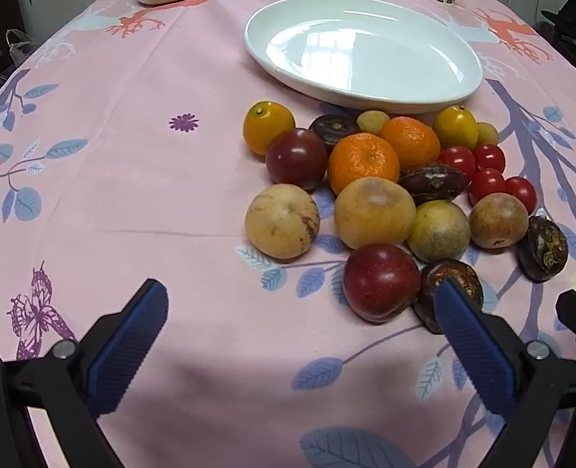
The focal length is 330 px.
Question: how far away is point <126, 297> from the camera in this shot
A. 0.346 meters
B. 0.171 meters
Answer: B.

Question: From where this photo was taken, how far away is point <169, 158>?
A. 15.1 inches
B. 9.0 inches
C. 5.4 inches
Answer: B.

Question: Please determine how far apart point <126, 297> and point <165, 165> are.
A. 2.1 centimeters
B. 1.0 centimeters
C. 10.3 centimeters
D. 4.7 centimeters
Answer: C.

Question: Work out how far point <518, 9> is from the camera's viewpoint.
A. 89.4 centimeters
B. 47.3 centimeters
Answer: A.

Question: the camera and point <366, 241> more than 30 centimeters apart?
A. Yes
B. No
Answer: B.

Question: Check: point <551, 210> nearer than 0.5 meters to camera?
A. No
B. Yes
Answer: B.

